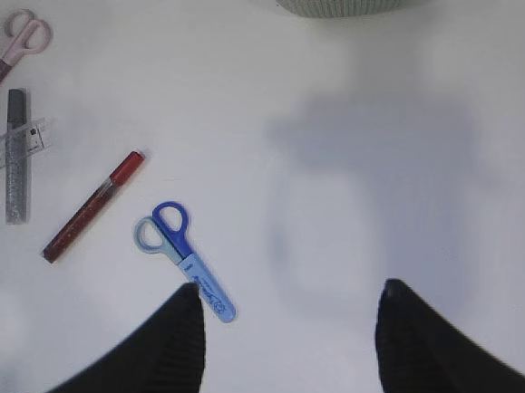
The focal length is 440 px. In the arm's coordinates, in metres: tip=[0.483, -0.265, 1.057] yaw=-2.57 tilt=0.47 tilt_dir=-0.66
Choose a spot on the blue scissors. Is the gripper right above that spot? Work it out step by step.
Blue scissors: pixel (180, 257)
Spot straight below the gripper: (332, 232)
Error right in the image ≈ -0.136 m
Error up in the image ≈ -0.022 m
Image right, in the arm's axes = (cos(yaw), sin(yaw)) = (cos(-2.57), sin(-2.57)) = (-0.841, -0.541)
Image up, in the arm's axes = (-sin(yaw), cos(yaw)) = (0.541, -0.841)
Move = error right × image right + error up × image up = -0.136 × (-0.841, -0.541) + (-0.022) × (0.541, -0.841) = (0.102, 0.092) m
Goal = tip + move = (0.483, -0.265) + (0.102, 0.092) = (0.585, -0.173) m
Length of the move = √(0.102² + 0.092²) = 0.137 m
Lined up (within 0.02 m)? 0.137 ≥ 0.02, so no
